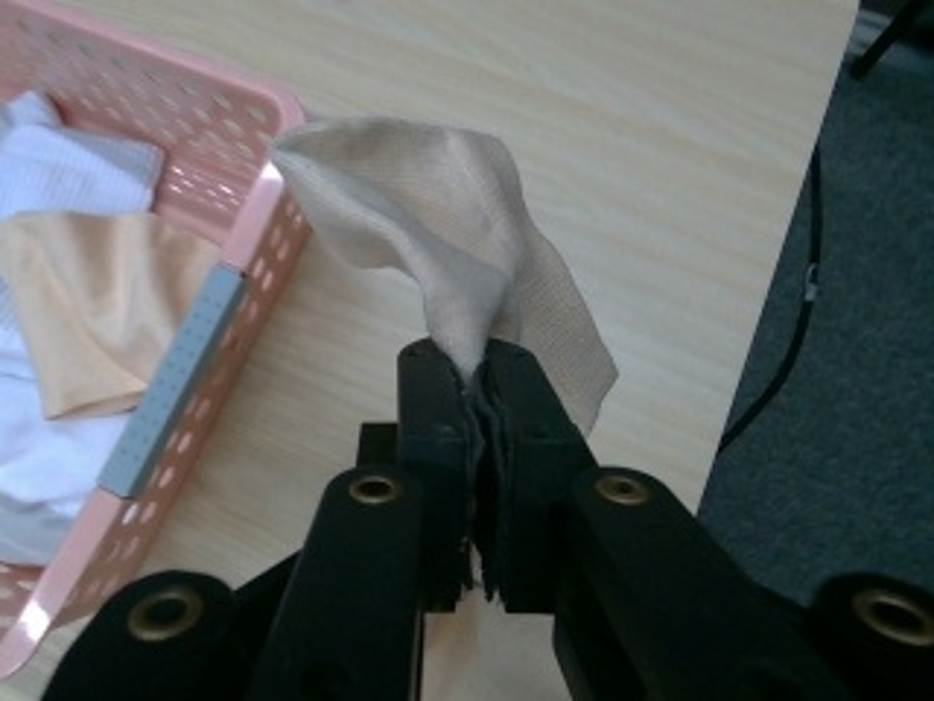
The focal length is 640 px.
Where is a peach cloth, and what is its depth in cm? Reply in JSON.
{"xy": [103, 276], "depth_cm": 25.5}
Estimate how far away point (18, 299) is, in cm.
25.6
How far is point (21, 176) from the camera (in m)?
0.283
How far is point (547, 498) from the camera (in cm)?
7.8
